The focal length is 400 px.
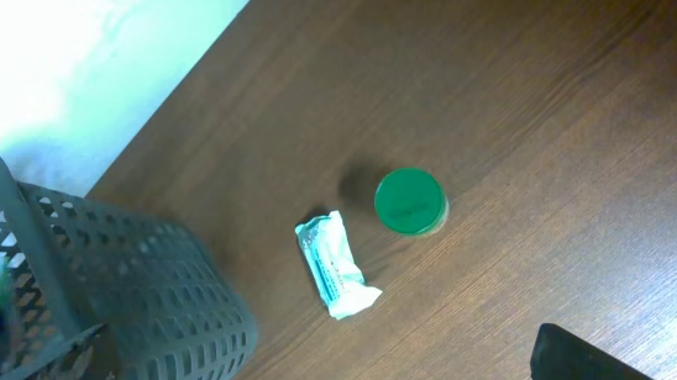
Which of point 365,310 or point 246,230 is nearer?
point 365,310

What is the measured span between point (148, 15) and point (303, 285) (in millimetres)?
398

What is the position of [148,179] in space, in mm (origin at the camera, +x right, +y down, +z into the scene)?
(-294, -16, 613)

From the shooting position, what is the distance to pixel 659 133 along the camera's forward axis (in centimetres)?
40.5

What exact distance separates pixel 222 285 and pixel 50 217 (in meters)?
0.237

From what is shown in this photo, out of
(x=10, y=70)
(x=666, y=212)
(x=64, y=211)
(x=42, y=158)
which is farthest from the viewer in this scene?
(x=42, y=158)

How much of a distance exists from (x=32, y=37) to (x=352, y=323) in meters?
0.488

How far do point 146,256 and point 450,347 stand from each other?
341mm

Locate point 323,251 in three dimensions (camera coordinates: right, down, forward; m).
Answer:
(-0.018, 0.070, 0.458)

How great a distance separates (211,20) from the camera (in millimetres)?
579

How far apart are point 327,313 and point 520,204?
256mm

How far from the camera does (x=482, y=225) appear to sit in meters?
0.446

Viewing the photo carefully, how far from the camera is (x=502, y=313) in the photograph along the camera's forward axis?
42.6 cm

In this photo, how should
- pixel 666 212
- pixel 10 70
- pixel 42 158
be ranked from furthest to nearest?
pixel 42 158
pixel 10 70
pixel 666 212

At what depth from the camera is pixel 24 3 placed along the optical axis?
0.409 m

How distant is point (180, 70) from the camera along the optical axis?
1.989 ft

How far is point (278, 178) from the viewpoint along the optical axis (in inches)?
21.18

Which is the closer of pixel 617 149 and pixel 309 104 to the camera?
pixel 617 149

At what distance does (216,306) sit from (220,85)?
1.060 feet

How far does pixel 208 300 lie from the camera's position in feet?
1.465

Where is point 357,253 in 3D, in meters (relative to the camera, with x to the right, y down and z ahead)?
(0.023, 0.078, 0.487)

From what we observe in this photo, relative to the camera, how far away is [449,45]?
0.489 meters

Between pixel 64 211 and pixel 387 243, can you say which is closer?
pixel 64 211
